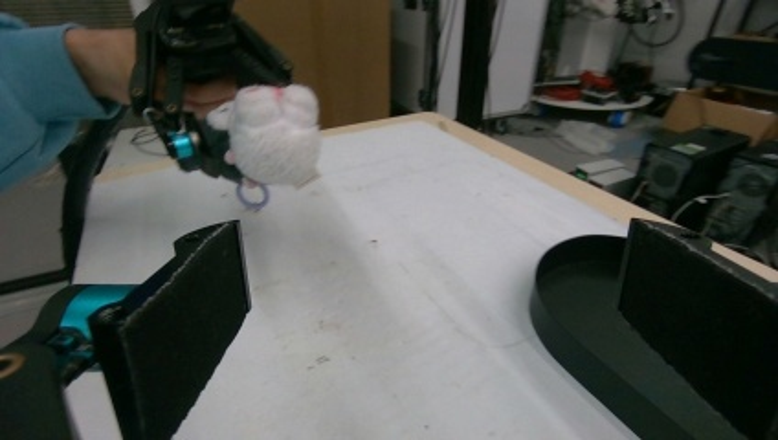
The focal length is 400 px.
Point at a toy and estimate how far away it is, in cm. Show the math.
Position in the image: (274, 136)
Edge pixels: (263, 85), (263, 184)
Span in the image = 184 − 85 = 99 px
Actual span ≈ 5.2 cm
Depth = focal length × actual span / span in the image = 400 × 5.2 / 99 = 21.0 cm
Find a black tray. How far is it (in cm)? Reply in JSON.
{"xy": [586, 321], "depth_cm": 30.2}
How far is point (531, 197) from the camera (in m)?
0.47
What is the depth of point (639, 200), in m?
1.49
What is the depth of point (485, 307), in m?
0.32
